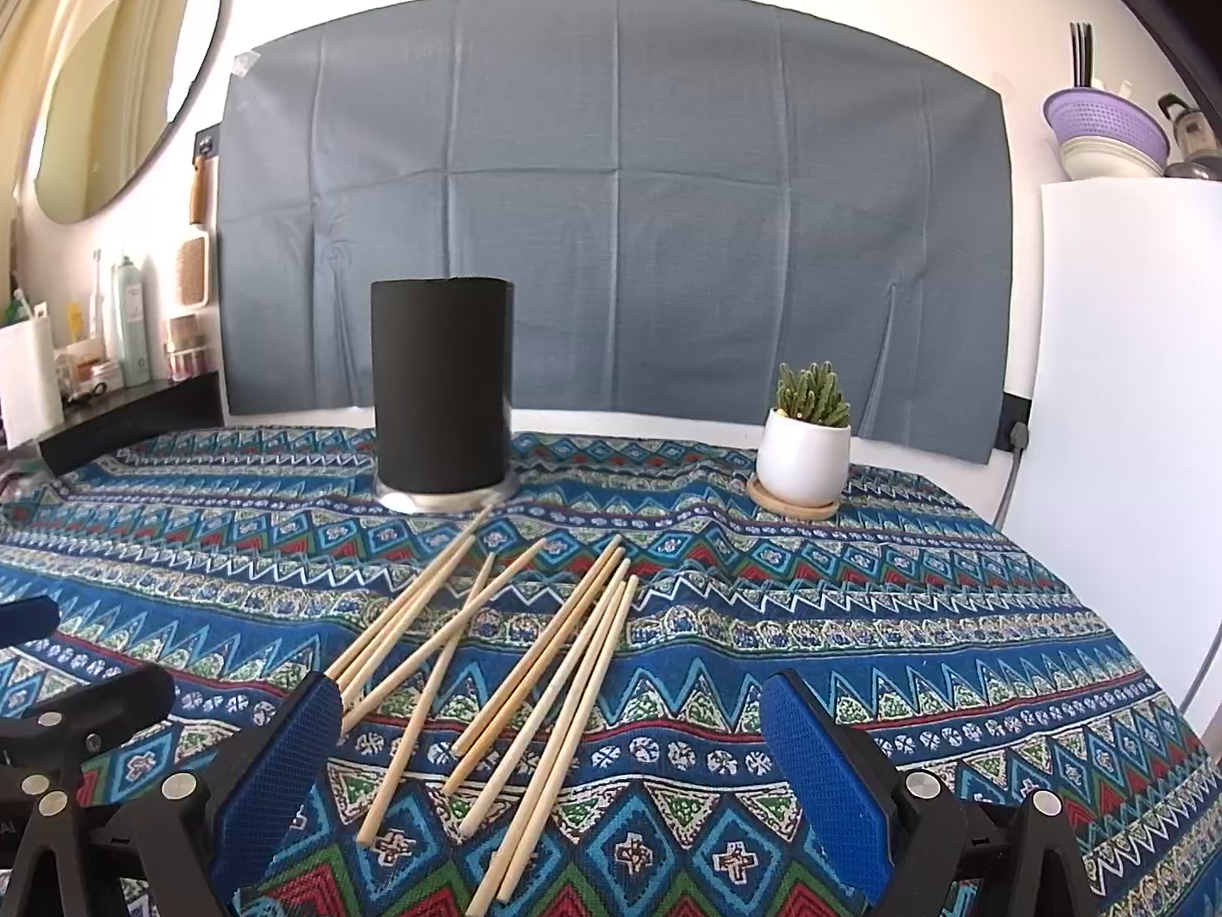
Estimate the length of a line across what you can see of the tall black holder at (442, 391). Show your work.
Actual size ≈ 10.1 cm
Opposite edges: (373, 396), (511, 395)
Size in the image = √((511 - 373)² + (396 - 395)²) = 138 px
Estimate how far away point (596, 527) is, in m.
0.352
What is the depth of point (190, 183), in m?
0.528
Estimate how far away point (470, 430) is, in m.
0.359
